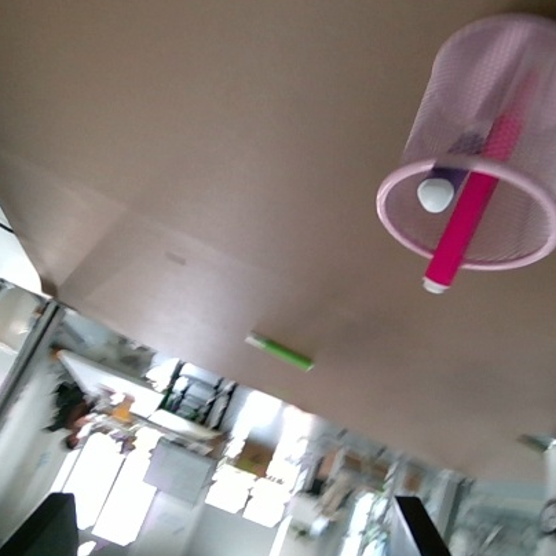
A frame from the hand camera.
Query: Horizontal alignment with the purple pen at (452, 183) requires moving which way, left or right?
Result: right
Query: Are my fingertips within 400 mm of the magenta pen at (468, 215)?
Result: yes
Query: The holder at (520, 63) — how much sideways and how much up or down to line up? No need to be exact.
Result: right by 132 mm; up by 169 mm
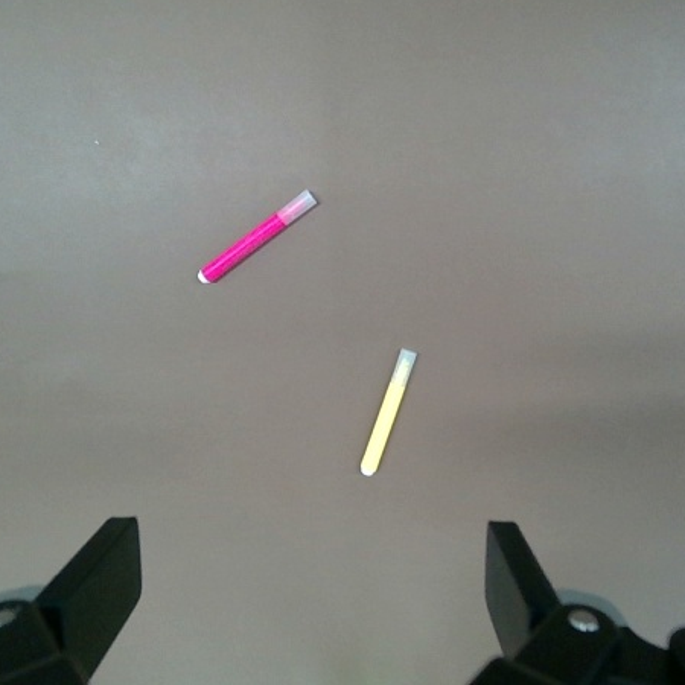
Query: Horizontal alignment with the yellow pen at (387, 411) requires moving which way, left or right?
Result: right
Query: Are my fingertips within 900 mm of the magenta pen at (258, 238)?
Result: yes
